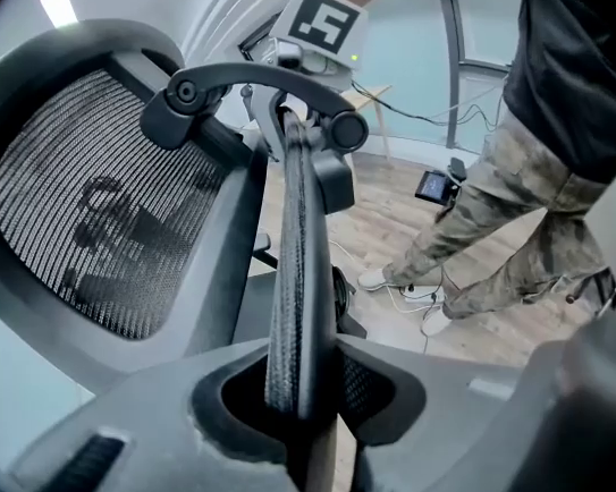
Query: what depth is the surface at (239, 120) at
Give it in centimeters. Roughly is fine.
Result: 236 cm.
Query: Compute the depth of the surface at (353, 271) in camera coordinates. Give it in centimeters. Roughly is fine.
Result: The surface at (353, 271) sits about 111 cm away.
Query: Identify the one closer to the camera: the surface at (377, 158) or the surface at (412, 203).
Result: The surface at (412, 203) is closer to the camera.
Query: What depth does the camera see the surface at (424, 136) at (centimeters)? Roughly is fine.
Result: The camera is 138 cm from the surface at (424, 136).
